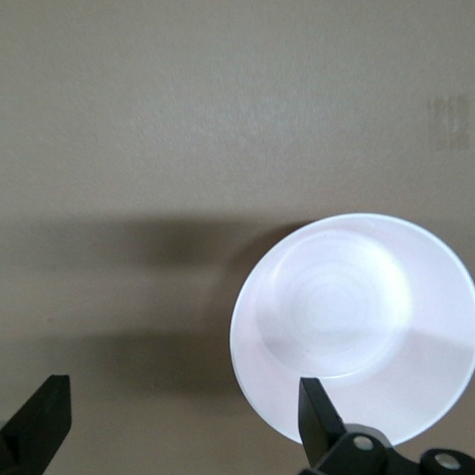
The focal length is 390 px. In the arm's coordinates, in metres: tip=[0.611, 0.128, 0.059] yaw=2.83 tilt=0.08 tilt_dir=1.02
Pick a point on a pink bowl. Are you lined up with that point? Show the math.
Pink bowl: at (357, 325)
Going straight down, the gripper lands at: (195, 325)
Gap right in the image ≈ 0.095 m
Gap up in the image ≈ -0.002 m
Image right, in the arm's axes = (cos(yaw), sin(yaw)) = (cos(2.83), sin(2.83)) = (-0.952, 0.307)
Image up, in the arm's axes = (-sin(yaw), cos(yaw)) = (-0.307, -0.952)
Move = gap right * image right + gap up * image up = 0.095 * (-0.952, 0.307) + (-0.002) * (-0.307, -0.952) = (-0.090, 0.031) m
Target = tip + move = (0.611, 0.128) + (-0.090, 0.031) = (0.521, 0.159) m
Length of the move = sqrt((-0.090)^2 + 0.031^2) = 0.095 m
Lined up (within 0.02 m)? 0.095 >= 0.02, so no
